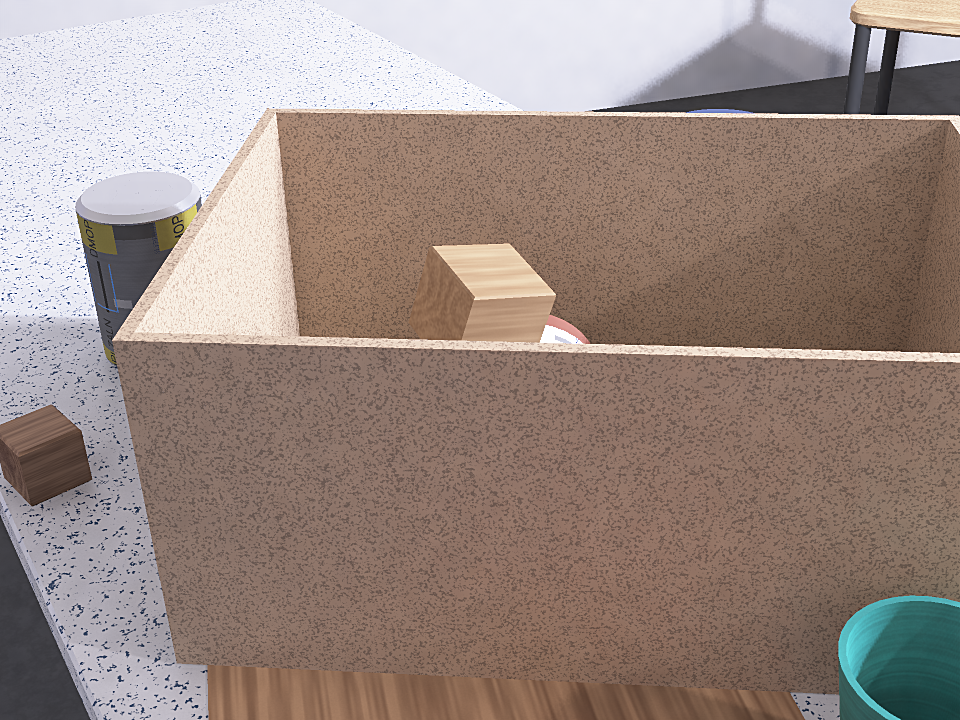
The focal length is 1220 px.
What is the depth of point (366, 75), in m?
1.275
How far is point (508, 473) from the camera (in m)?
0.485
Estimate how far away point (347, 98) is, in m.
1.214
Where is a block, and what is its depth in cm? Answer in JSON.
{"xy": [480, 296], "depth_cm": 55.9}
